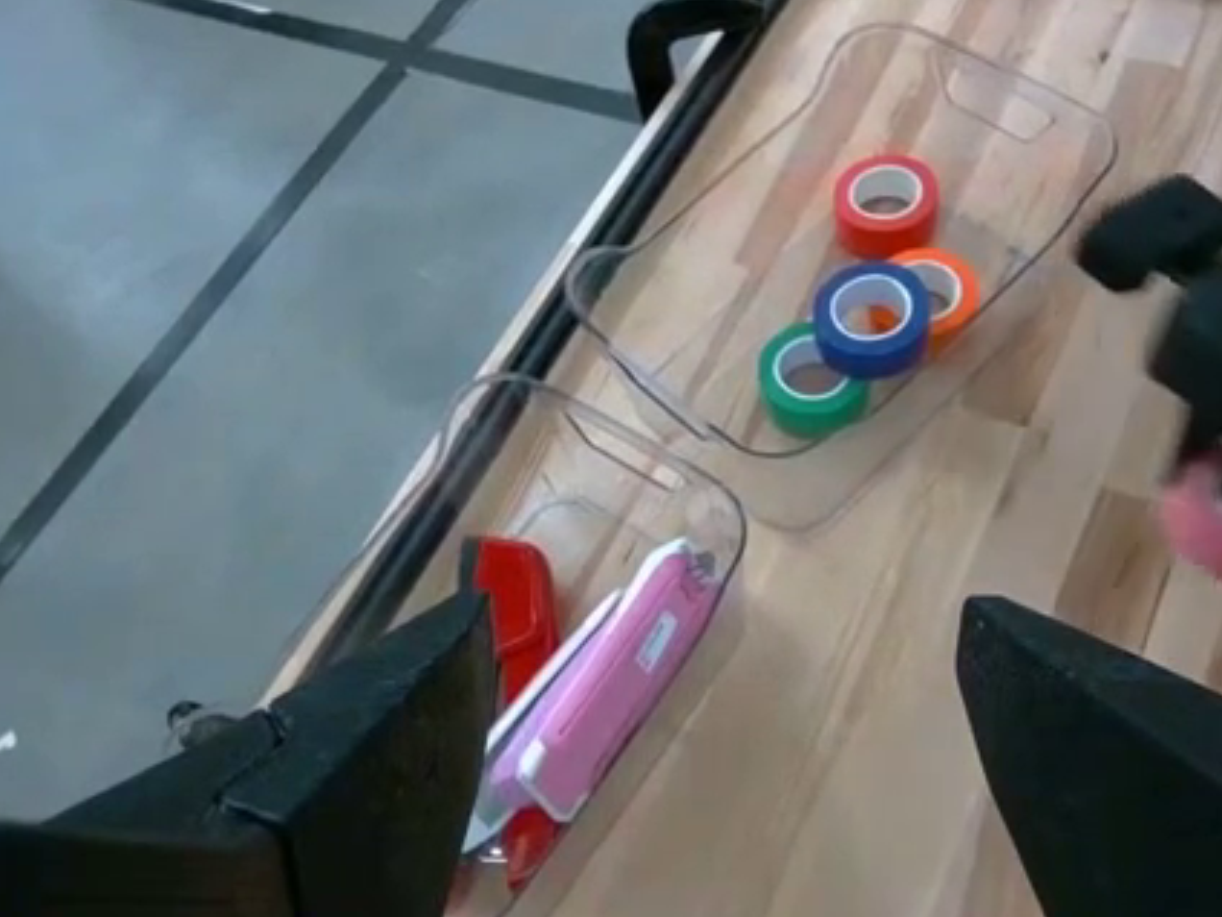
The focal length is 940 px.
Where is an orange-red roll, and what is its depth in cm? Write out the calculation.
Location: (880, 235)
Opposite edges: (834, 207), (938, 207)
Size in pixels = 938 − 834 = 104 px
Physical size ≈ 6.1 cm
Distance = focal length × physical size ÷ size in pixels = 940 × 6.1 ÷ 104 = 55.1 cm
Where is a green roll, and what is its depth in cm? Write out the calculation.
Location: (817, 399)
Opposite edges: (765, 346), (841, 425)
Size in pixels = √((841 − 765)² + (425 − 346)²) = 110 px
Physical size ≈ 6.2 cm
Distance = focal length × physical size ÷ size in pixels = 940 × 6.2 ÷ 110 = 53.0 cm
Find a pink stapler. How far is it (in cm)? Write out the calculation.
Location: (598, 702)
Opposite edges: (582, 650), (655, 702)
Size in pixels = √((655 − 582)² + (702 − 650)²) = 90 px
Physical size ≈ 3.9 cm
Distance = focal length × physical size ÷ size in pixels = 940 × 3.9 ÷ 90 = 40.7 cm
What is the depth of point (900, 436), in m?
0.515
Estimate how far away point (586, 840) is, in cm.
45.2
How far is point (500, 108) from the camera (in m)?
2.032
